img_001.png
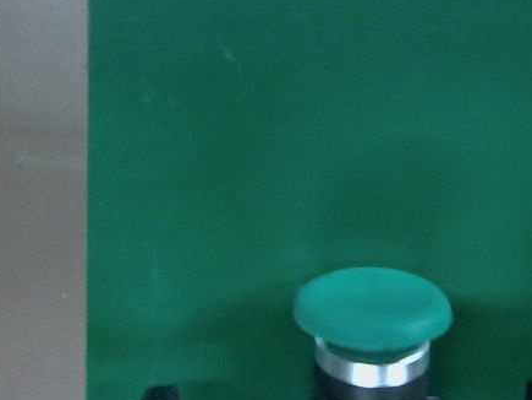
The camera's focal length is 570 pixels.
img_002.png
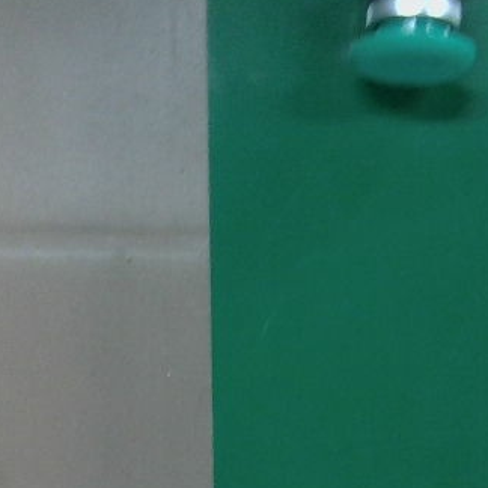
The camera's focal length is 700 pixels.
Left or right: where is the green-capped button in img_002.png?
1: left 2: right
2
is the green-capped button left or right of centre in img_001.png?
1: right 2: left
1
